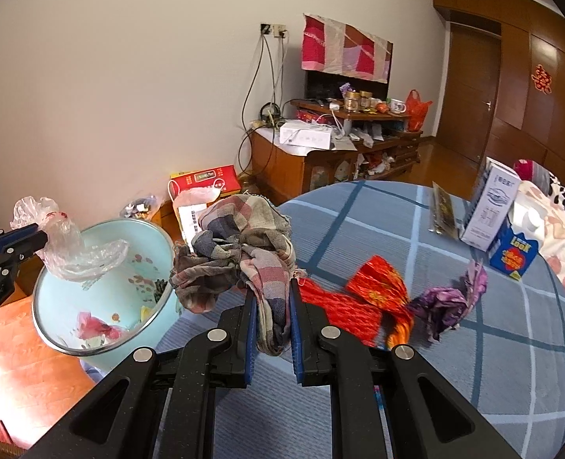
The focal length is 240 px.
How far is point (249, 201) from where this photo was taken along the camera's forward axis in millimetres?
147

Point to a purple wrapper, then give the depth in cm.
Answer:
[449, 304], 15.8 cm

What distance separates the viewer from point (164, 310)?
21.0 cm

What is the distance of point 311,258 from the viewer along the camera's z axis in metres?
0.256

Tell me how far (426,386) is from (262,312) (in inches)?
2.77

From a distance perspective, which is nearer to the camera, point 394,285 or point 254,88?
point 394,285

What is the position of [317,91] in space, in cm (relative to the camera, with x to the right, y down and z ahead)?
(22.6, -86.1, 133.6)

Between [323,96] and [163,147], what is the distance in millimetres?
1024

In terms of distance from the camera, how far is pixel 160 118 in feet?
3.407

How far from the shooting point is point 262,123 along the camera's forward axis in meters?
1.341

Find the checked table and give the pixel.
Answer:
(512, 356)

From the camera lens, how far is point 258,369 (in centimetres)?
15.8

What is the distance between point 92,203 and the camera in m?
1.009

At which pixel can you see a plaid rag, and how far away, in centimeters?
(241, 245), 13.0 centimeters

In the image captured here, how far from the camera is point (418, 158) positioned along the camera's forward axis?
212.1 cm

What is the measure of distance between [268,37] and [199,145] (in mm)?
776

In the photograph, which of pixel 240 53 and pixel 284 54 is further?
pixel 284 54

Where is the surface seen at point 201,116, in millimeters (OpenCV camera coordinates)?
(-436, -614, 1169)

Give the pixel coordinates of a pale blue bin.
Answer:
(56, 284)

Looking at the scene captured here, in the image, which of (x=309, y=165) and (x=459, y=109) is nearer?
(x=309, y=165)

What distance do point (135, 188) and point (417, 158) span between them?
2.399m
